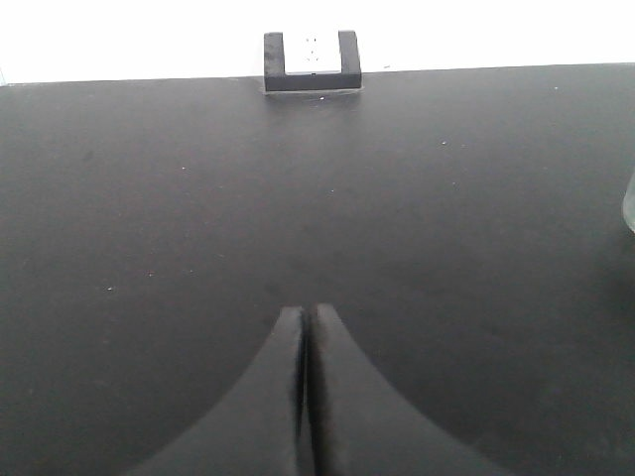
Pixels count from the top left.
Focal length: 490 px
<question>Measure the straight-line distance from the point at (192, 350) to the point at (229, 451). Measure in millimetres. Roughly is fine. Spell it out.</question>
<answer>Two hundred fifty-two millimetres</answer>
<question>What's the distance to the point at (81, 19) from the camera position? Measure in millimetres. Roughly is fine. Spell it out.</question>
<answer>Seven hundred fifty-two millimetres</answer>
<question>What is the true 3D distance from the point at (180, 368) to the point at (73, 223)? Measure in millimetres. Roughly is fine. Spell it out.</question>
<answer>Two hundred seven millimetres</answer>
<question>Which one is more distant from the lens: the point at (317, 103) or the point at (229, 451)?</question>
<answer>The point at (317, 103)</answer>
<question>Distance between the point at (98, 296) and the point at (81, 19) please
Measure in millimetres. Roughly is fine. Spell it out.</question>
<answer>Five hundred seventy-four millimetres</answer>
